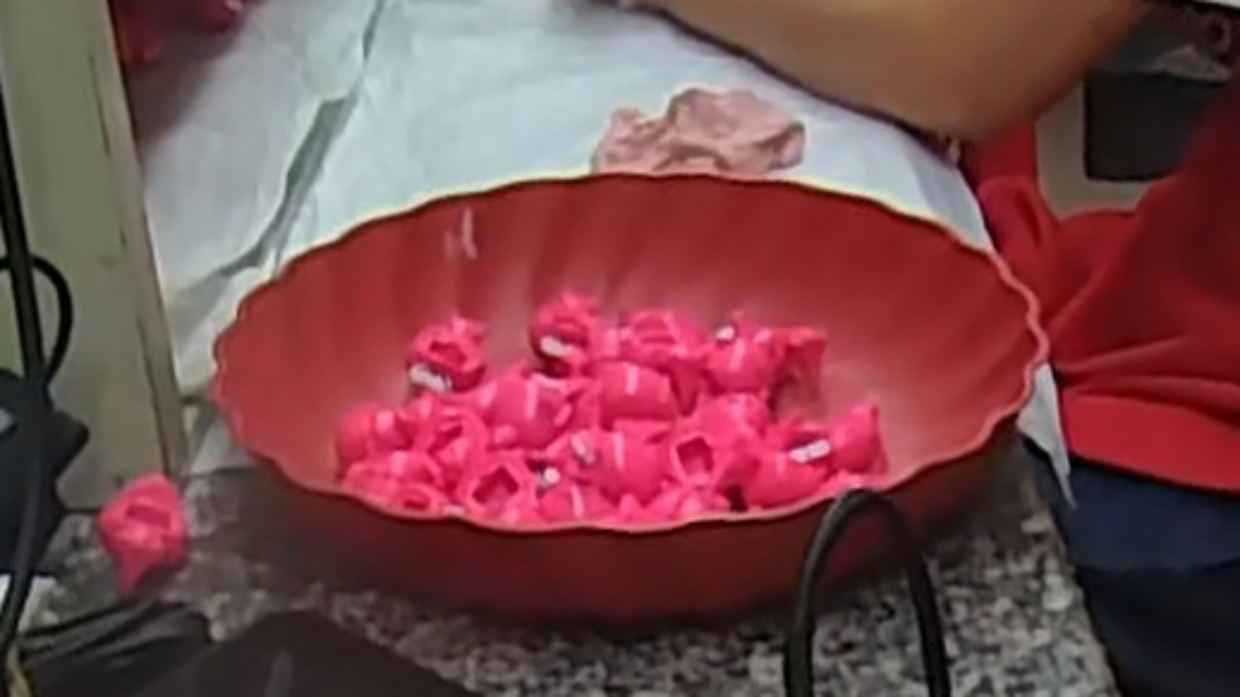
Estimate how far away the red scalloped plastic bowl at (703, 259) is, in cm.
59.0
